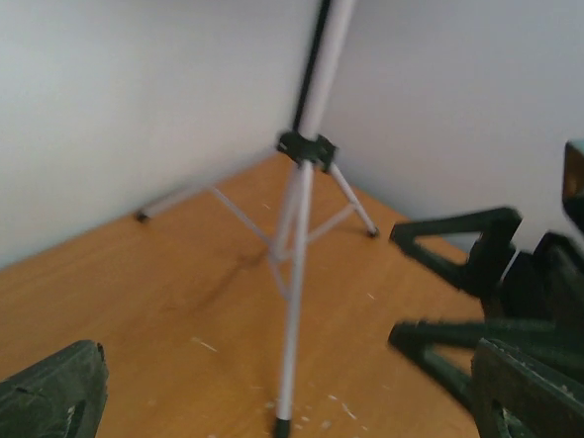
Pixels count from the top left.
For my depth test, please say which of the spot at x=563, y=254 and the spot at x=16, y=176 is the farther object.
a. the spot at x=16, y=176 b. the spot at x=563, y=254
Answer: a. the spot at x=16, y=176
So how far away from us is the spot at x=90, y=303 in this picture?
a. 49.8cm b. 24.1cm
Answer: a. 49.8cm
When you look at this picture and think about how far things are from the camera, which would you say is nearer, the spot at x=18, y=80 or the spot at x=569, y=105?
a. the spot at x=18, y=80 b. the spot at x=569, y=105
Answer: a. the spot at x=18, y=80
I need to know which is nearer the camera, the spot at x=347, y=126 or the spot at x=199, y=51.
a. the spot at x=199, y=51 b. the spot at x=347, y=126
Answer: a. the spot at x=199, y=51
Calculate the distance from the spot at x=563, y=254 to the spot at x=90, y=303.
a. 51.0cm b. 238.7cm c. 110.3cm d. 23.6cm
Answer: a. 51.0cm
